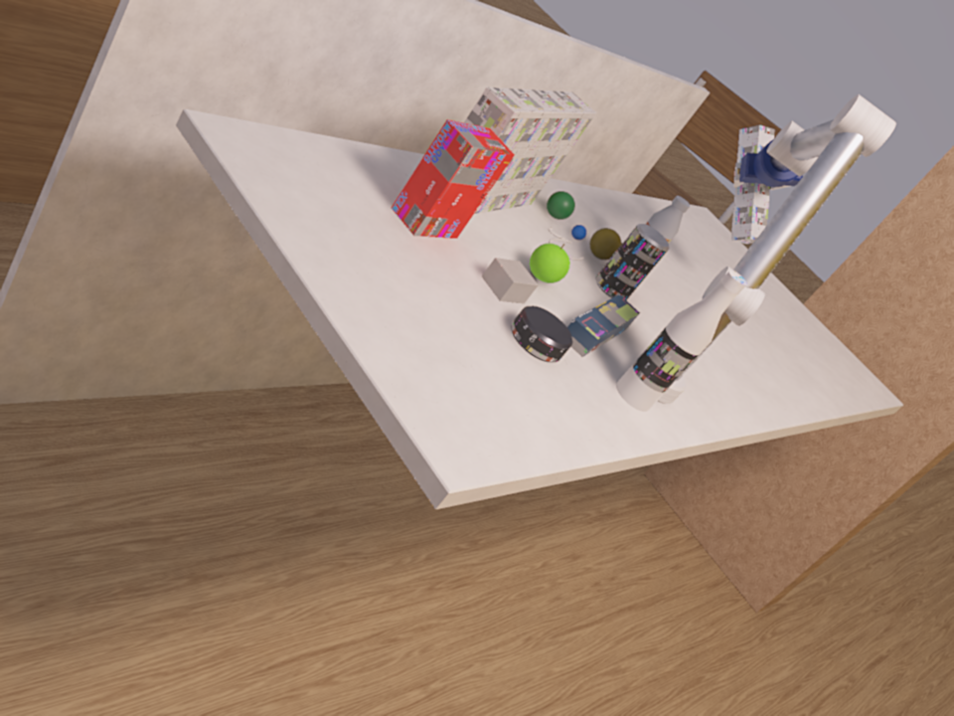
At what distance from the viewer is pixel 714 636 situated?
2550 millimetres

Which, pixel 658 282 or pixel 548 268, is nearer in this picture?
pixel 548 268

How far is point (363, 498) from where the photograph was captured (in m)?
2.19

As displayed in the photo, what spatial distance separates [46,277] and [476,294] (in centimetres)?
76.9

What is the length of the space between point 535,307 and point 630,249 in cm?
31.1

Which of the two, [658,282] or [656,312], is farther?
[658,282]

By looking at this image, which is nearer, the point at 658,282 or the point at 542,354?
the point at 542,354

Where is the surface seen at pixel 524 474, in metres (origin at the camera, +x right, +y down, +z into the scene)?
(0.053, 0.132, 1.127)

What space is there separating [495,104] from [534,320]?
0.33 metres

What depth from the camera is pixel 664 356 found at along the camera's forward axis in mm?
1364

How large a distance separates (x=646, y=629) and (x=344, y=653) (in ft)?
2.88

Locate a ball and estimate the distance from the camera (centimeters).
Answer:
[604,243], 172.5 centimeters

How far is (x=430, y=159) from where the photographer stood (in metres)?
1.39

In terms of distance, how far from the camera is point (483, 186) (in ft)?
4.69

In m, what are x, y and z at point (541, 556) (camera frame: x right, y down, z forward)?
(0.154, 0.477, 2.394)

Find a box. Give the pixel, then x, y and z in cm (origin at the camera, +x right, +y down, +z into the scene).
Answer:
(750, 194), at (50.0, -29.8, 181.5)

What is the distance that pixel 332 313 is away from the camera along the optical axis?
3.774 feet

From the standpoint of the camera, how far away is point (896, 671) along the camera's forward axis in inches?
116.00

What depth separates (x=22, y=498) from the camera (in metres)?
1.70
